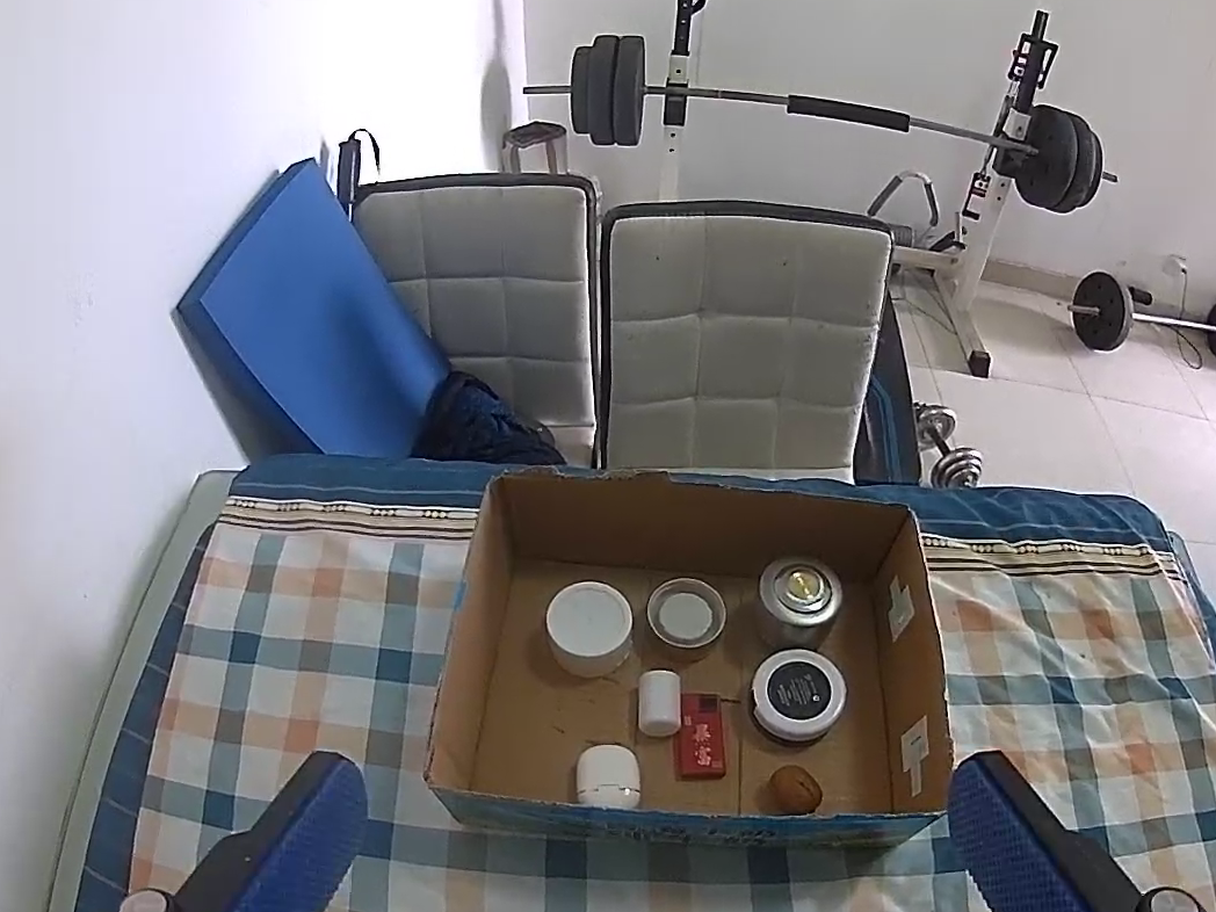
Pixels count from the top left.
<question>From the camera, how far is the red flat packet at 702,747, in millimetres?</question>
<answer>The camera is 522 mm from the red flat packet at 702,747.</answer>
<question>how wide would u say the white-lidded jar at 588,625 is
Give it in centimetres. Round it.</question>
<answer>Close to 7 cm.</answer>
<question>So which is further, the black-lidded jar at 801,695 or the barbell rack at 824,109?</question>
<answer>Probably the barbell rack.</answer>
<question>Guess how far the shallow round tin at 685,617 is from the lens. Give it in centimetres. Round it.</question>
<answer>Approximately 57 cm.</answer>
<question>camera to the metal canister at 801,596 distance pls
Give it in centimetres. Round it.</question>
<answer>About 55 cm from the camera.</answer>
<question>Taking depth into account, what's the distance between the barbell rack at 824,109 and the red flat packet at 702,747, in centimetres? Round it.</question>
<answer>Just about 175 cm.</answer>
